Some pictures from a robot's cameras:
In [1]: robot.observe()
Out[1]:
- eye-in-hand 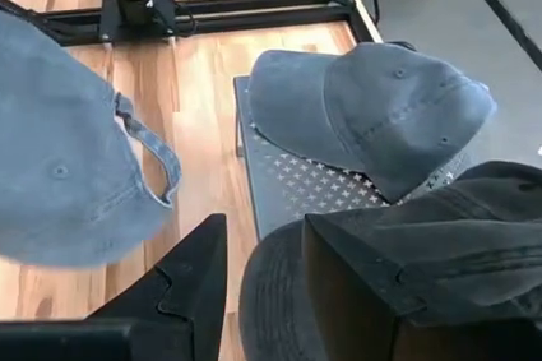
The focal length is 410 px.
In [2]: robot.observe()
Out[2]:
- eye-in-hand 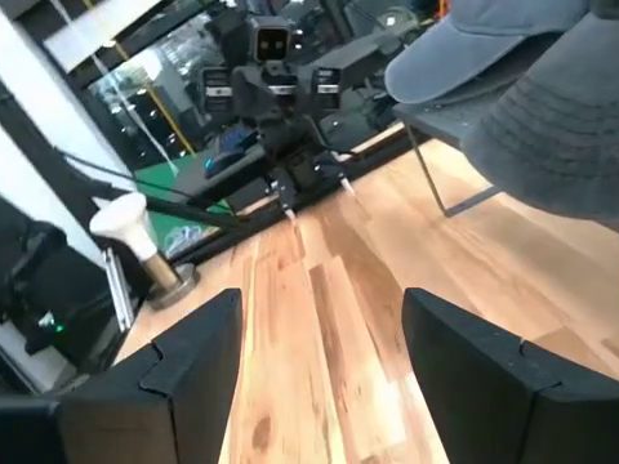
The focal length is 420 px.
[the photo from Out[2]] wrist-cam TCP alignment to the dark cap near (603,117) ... Right 3.9 in, up 1.7 in
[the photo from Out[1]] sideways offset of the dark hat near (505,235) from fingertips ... Right 5.3 in
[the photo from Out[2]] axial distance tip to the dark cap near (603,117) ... 2.1 in
